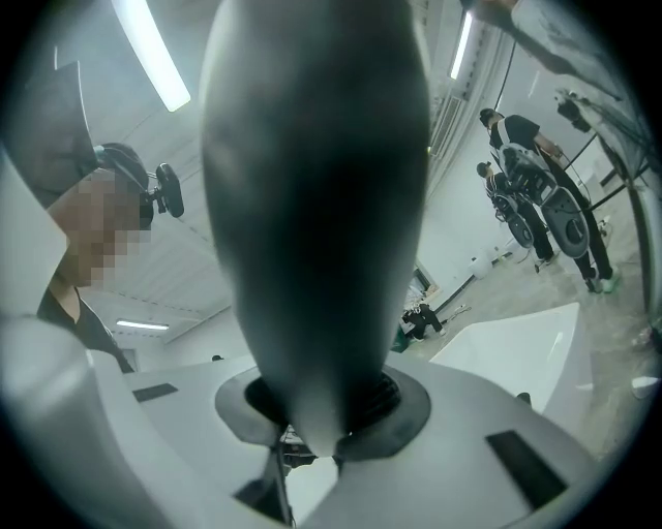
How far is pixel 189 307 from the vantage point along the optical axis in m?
2.596

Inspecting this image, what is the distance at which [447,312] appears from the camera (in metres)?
2.588

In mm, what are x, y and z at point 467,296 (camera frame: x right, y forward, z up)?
(2794, 2521, -626)

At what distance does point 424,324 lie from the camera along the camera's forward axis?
2.154m

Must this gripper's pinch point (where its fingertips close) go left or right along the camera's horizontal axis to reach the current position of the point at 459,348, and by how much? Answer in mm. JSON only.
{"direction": "right", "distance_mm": 785}

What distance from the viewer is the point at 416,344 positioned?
7.505 ft

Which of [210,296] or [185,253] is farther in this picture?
[210,296]

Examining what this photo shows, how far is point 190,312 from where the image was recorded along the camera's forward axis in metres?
2.704

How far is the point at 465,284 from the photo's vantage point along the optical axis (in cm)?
304.7

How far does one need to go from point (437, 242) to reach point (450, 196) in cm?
119.0

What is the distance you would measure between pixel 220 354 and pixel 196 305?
1.234m

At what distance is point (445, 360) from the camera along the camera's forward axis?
696 mm

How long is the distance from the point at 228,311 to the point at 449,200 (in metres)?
5.884

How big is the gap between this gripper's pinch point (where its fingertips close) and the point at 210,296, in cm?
363.3

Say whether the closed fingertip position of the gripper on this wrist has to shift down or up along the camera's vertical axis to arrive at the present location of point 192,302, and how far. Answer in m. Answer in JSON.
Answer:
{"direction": "down", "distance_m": 0.706}

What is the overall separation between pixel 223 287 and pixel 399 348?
139.04 inches

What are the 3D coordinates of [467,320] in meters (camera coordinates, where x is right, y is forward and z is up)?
(2.019, 1.769, -0.816)

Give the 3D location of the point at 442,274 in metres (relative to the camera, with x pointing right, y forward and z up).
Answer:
(2.724, 3.273, -0.221)

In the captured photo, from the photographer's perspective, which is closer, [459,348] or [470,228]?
[459,348]

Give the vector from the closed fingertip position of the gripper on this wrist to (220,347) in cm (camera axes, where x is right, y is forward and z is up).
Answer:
(-242.8, 275.0, -180.9)

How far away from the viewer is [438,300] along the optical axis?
305.5 cm

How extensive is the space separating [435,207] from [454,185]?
0.854 meters

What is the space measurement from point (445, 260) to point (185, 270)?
530.4 cm

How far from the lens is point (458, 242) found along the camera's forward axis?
3392mm

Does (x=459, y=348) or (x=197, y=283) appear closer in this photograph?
(x=459, y=348)

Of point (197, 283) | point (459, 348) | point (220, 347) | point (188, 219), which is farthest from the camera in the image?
point (220, 347)

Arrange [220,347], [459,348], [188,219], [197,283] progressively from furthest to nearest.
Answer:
[220,347], [197,283], [188,219], [459,348]
